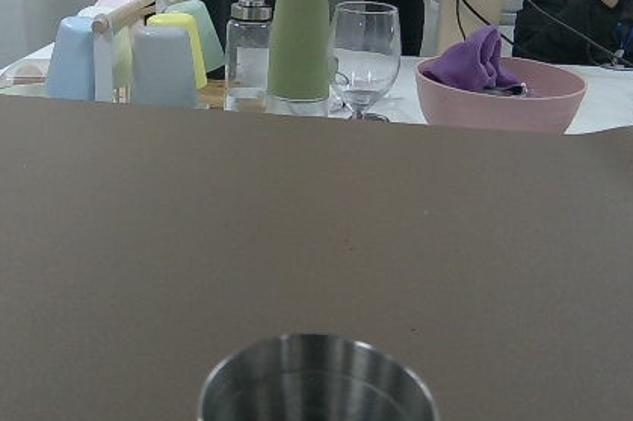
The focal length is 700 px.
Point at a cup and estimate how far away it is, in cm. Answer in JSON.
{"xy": [301, 402], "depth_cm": 16.1}
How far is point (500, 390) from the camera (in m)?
0.313
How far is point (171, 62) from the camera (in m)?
0.731
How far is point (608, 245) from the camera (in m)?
0.440
